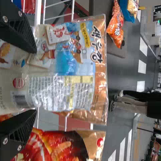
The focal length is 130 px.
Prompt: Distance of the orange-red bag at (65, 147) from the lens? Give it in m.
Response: The orange-red bag at (65, 147) sits 0.197 metres from the camera.

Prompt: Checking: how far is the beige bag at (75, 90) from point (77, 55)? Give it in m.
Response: distance from the beige bag at (75, 90) to point (77, 55) is roughly 0.047 metres

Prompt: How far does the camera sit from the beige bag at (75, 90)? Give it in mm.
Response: The depth of the beige bag at (75, 90) is 179 millimetres.

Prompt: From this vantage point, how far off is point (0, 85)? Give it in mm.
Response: Point (0, 85) sits 177 millimetres from the camera.

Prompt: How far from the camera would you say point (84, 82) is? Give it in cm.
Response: Along the camera's viewing axis, point (84, 82) is 17.6 centimetres out.

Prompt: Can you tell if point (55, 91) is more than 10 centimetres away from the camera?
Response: Yes

